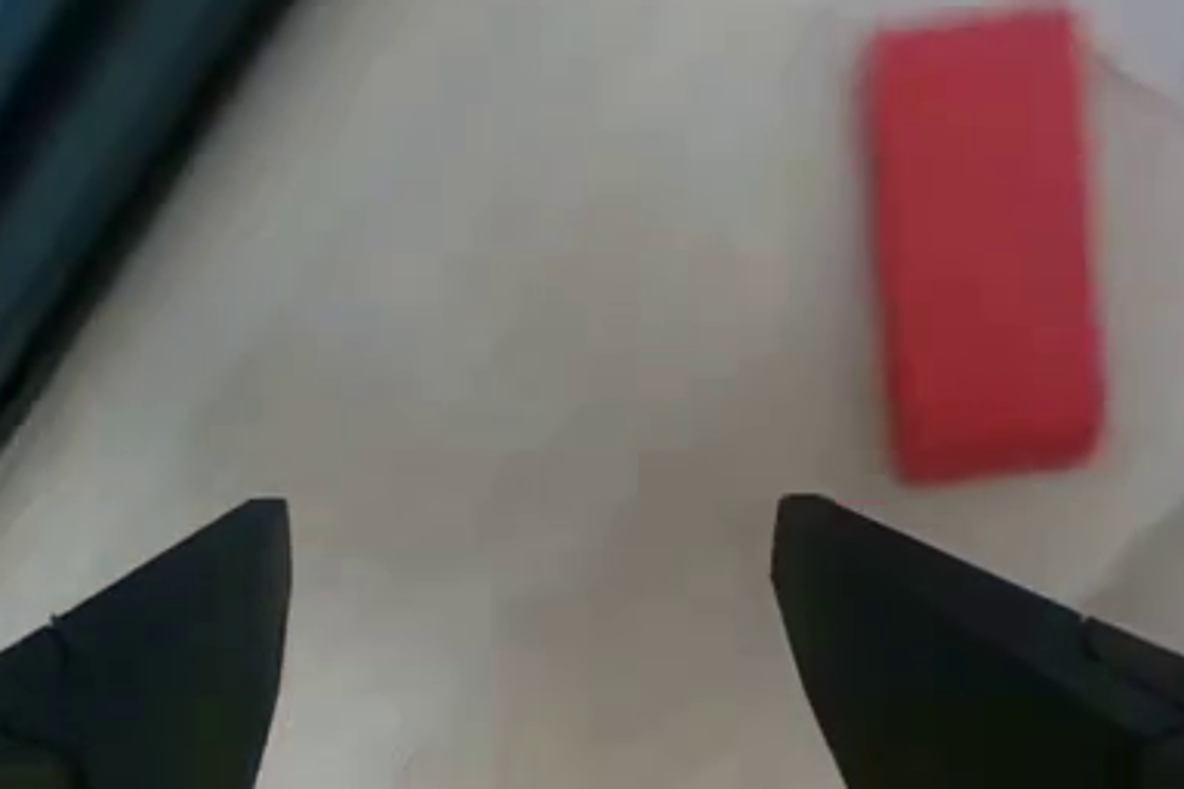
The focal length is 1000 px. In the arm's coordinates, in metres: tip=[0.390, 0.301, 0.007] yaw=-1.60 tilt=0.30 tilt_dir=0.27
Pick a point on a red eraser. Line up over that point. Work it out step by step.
Red eraser: at (975, 241)
Spot straight below the gripper: (541, 536)
Gap right in the picture ≈ 0.043 m
Gap up in the picture ≈ 0.032 m
Picture right, in the arm's axes = (cos(yaw), sin(yaw)) = (cos(-1.60), sin(-1.60)) = (-0.029, -1.000)
Picture up, in the arm's axes = (-sin(yaw), cos(yaw)) = (1.000, -0.029)
Move = gap right × picture right + gap up × picture up = 0.043 × (-0.029, -1.000) + 0.032 × (1.000, -0.029) = (0.031, -0.044) m
Goal = tip + move = (0.390, 0.301) + (0.031, -0.044) = (0.421, 0.257) m
Distance to move = √(0.031² + (-0.044)²) = 0.054 m
Already lined up (within 0.02 m)? 0.054 ≥ 0.02, so no
